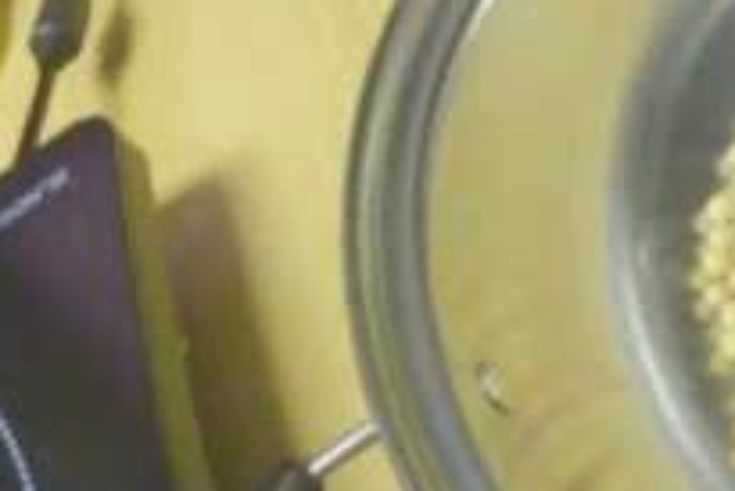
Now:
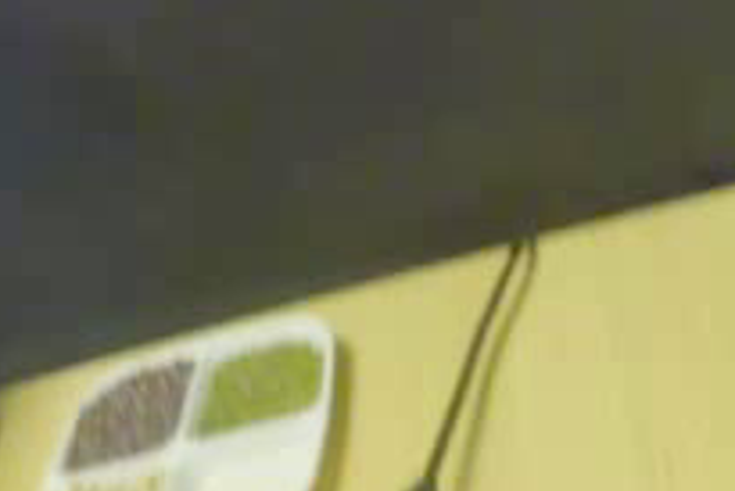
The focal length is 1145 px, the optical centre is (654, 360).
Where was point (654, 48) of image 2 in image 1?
out of view
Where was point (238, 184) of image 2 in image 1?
out of view
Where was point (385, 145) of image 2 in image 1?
out of view
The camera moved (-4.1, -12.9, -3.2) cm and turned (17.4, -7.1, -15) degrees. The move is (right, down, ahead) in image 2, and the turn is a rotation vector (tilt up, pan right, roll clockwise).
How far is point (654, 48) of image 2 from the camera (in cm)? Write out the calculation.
In image 1: out of view, so can't triangulate
Estimated depth ≈ 53.7 cm
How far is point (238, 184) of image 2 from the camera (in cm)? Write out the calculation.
In image 1: out of view, so can't triangulate
Estimated depth ≈ 56.5 cm
